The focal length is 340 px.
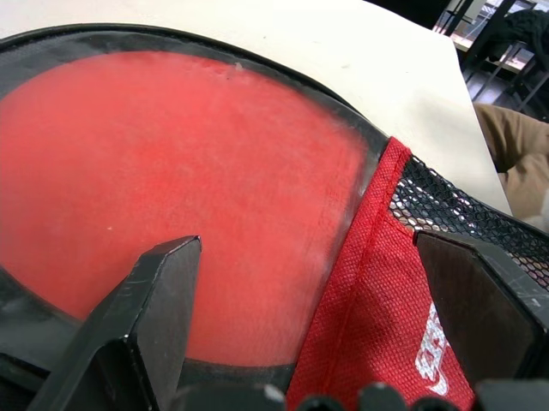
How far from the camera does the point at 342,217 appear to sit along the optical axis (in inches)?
5.22

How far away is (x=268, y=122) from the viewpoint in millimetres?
162

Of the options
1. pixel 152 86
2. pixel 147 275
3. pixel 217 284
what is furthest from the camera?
pixel 152 86

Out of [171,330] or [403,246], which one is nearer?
[171,330]

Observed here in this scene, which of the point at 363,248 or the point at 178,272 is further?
the point at 363,248

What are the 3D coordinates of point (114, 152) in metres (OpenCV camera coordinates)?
(-0.059, -0.020, 0.125)

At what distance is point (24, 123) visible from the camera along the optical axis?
0.390 feet

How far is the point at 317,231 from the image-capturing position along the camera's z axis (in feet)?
0.423

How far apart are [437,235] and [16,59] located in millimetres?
168

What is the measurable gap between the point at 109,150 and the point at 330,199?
0.286 ft

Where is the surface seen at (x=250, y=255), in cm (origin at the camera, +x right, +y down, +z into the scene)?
(-0.8, 1.7, 11.7)

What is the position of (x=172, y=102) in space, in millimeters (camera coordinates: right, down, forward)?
(-46, -47, 152)

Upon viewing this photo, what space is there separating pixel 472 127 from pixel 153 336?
33.4cm

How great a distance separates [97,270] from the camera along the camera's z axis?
0.319 ft

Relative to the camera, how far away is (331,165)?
152 millimetres

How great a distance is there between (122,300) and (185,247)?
2.8cm

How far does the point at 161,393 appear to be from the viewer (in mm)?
65

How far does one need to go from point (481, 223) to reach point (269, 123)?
0.106 m

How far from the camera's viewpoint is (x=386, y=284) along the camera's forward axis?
0.390 ft

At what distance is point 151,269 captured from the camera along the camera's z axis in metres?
0.075

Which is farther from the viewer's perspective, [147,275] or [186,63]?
[186,63]

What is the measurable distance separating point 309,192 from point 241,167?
29mm

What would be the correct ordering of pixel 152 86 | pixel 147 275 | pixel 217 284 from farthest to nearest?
pixel 152 86 > pixel 217 284 > pixel 147 275
